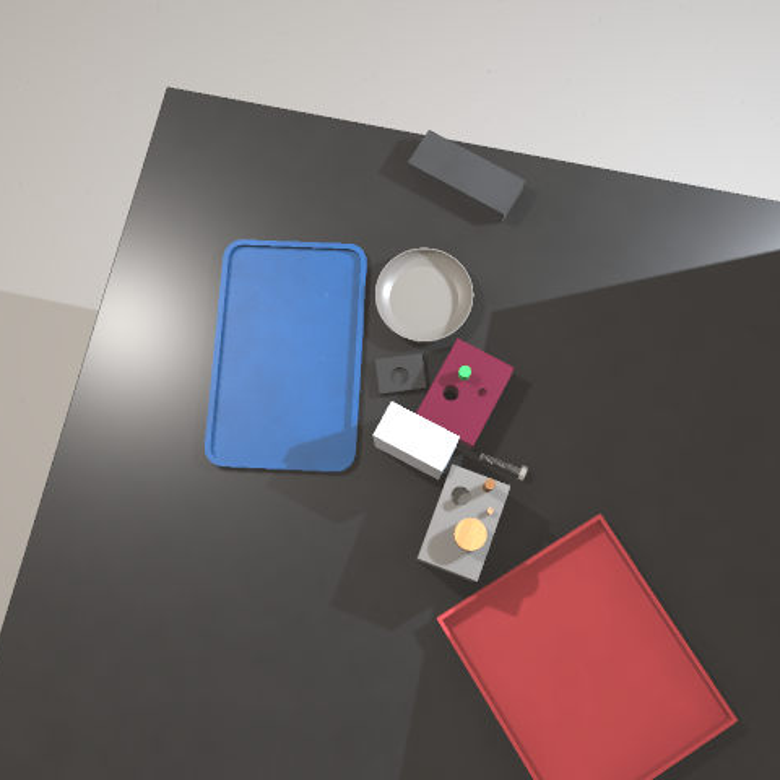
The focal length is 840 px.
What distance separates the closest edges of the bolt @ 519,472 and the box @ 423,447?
3.3 cm
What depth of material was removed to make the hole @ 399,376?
0.6 cm
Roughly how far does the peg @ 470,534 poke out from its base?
2.1 cm
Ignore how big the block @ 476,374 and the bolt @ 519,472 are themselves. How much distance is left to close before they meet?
1.3 cm
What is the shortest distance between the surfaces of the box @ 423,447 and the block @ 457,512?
0.6 cm
